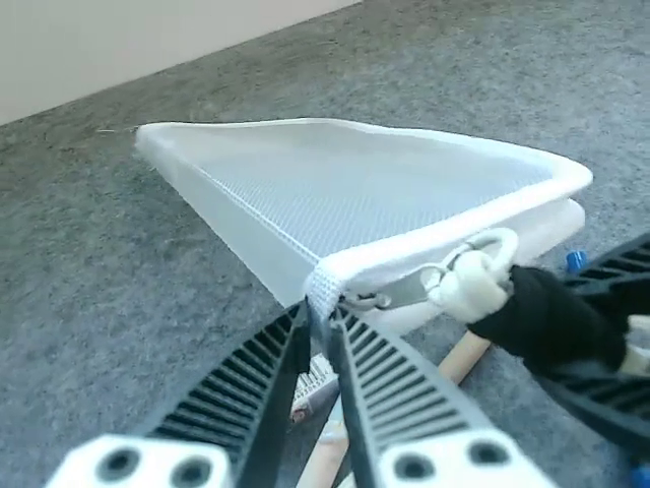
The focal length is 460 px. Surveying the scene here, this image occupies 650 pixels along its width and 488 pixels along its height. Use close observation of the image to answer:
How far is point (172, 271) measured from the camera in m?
0.301

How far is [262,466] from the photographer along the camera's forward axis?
0.293 ft

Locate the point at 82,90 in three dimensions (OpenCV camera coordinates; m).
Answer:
(-0.244, -0.159, 0.468)

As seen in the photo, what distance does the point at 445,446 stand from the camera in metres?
0.075

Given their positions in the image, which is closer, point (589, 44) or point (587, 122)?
point (587, 122)

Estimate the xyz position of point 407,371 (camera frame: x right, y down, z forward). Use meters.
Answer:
(0.018, 0.026, 0.097)

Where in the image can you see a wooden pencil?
(462, 357)

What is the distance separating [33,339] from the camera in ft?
0.899

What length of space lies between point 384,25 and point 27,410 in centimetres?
51.2

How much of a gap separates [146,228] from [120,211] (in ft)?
0.108

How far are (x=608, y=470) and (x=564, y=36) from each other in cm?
43.9

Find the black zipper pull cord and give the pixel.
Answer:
[544,317]

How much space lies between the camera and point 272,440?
0.318 ft

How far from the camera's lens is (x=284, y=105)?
1.439 ft

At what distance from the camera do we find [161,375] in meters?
0.249

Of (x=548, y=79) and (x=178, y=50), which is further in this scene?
(x=178, y=50)

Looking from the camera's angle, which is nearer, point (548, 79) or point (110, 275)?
point (110, 275)

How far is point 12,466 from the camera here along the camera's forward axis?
21.8 centimetres
